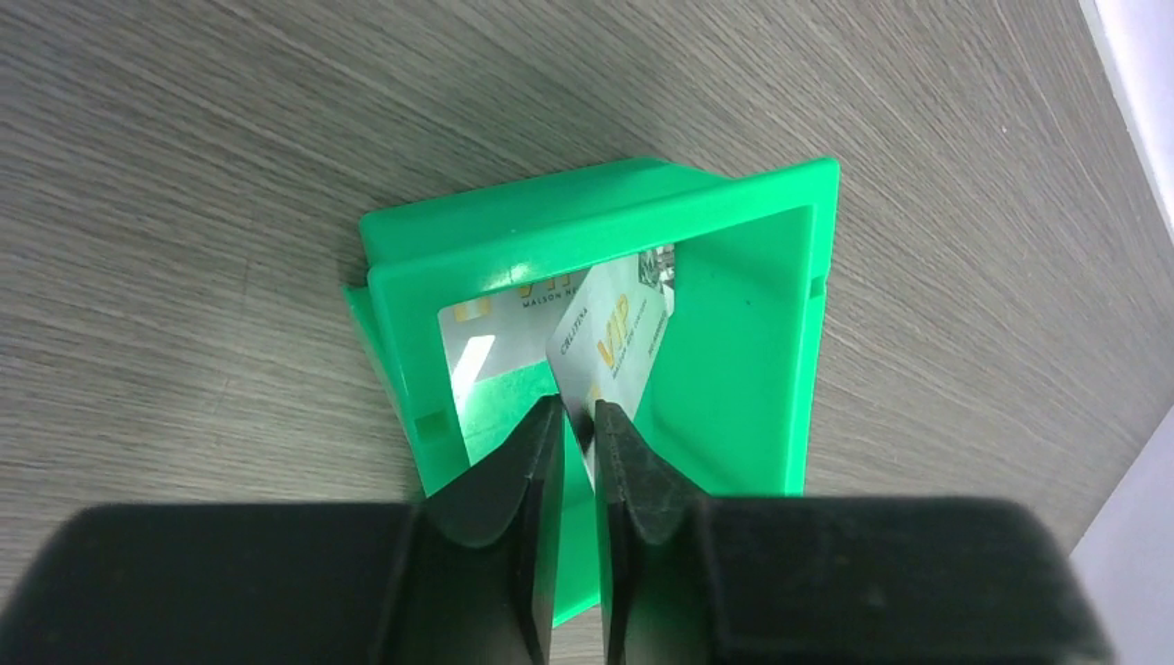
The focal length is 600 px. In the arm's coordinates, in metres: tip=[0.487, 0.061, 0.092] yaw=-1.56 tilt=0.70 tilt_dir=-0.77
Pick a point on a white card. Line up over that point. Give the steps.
White card: at (609, 333)
Spot straight below the gripper: (490, 335)
Offset right in the image ~ 0.021 m
Offset up in the image ~ 0.010 m
Image right, in the arm's axes = (cos(yaw), sin(yaw)) = (cos(-1.56), sin(-1.56)) = (0.011, -1.000)
Image up, in the arm's axes = (-sin(yaw), cos(yaw)) = (1.000, 0.011)
Move = offset right * image right + offset up * image up = 0.021 * (0.011, -1.000) + 0.010 * (1.000, 0.011) = (0.010, -0.021) m
Goal = tip + move = (0.487, 0.061) + (0.010, -0.021) = (0.497, 0.040) m
Length of the move = sqrt(0.010**2 + (-0.021)**2) = 0.023 m
Lined up before moving (within 0.02 m)? 0.023 >= 0.02, so no
